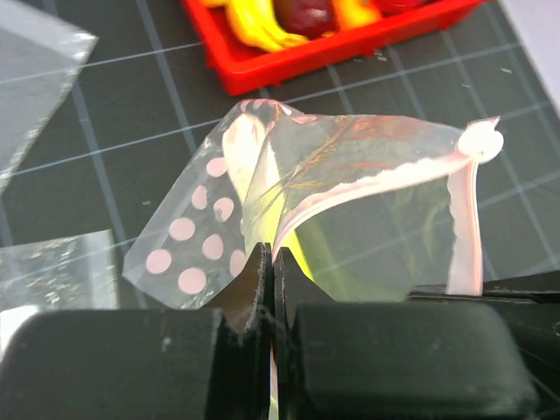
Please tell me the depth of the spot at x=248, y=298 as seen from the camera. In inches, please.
3.4
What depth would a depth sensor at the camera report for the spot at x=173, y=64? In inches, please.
16.6
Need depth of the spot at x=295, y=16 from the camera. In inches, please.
15.5
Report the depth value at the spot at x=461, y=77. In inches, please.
20.2
